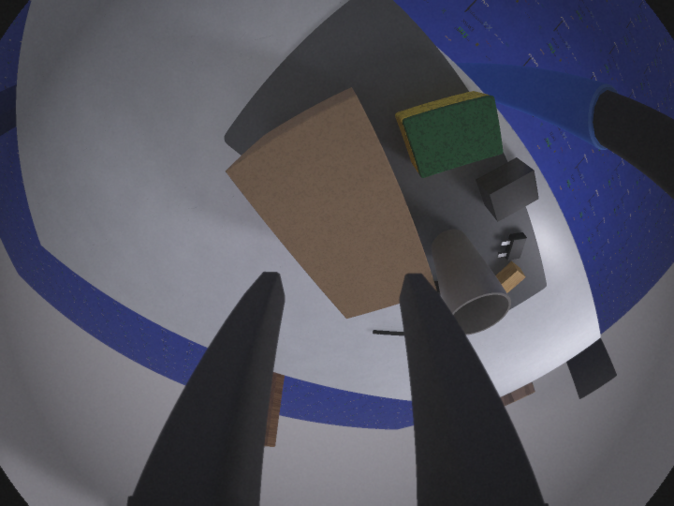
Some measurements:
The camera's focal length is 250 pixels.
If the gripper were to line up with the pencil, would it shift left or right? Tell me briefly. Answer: Right.
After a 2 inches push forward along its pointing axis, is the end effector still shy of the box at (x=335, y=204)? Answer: yes
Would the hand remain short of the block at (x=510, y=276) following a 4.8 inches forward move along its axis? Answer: yes
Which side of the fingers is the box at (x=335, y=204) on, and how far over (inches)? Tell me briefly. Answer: 0.2 inches left, approximately.
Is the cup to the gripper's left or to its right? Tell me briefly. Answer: Right!
